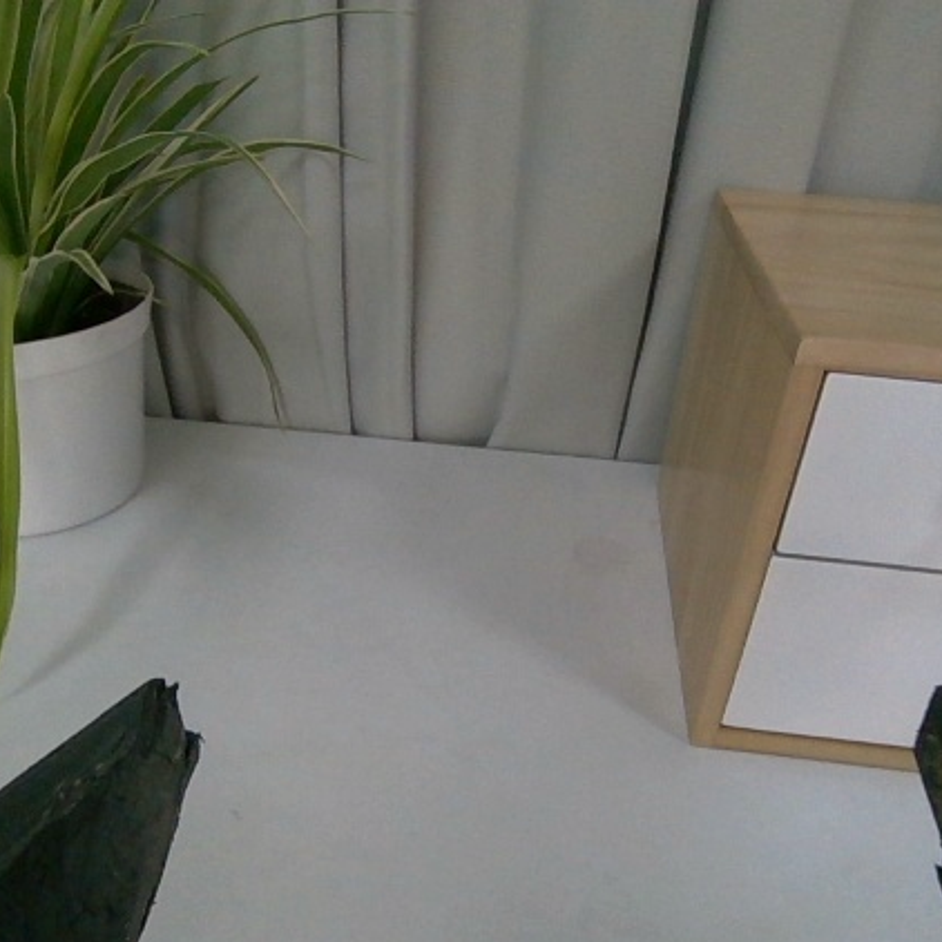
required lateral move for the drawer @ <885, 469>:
right
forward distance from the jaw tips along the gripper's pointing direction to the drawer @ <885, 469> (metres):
0.235
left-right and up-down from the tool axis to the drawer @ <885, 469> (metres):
right: 0.157 / down: 0.076
